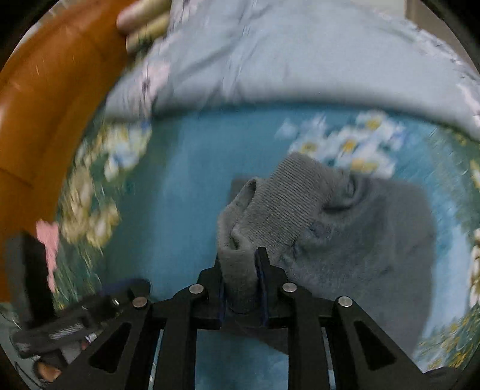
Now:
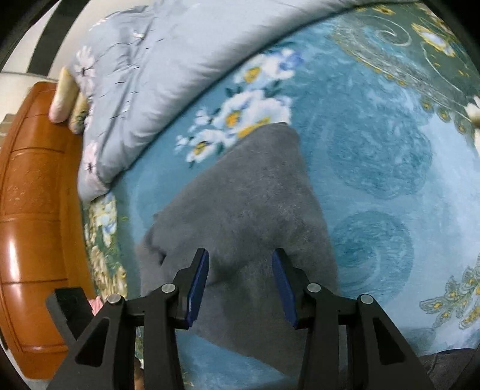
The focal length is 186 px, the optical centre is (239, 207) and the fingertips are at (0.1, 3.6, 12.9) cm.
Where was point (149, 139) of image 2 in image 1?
[243, 105]
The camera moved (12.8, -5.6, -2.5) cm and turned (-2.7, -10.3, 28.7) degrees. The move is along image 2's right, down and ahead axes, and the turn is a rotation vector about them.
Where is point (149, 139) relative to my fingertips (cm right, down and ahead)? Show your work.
Match in image 1: (243, 105)
Lens distortion: too large to triangulate
Depth by eye ≈ 26.7 cm
Right of the camera ≈ -14.8 cm
Down from the camera ≈ -11.2 cm
Offset = (right, down, depth) - fingertips = (-14.8, -11.2, 26.7) - (0.1, 3.6, 12.9) = (-14.9, -14.8, 13.8) cm
Is that point where the fingertips would close? no
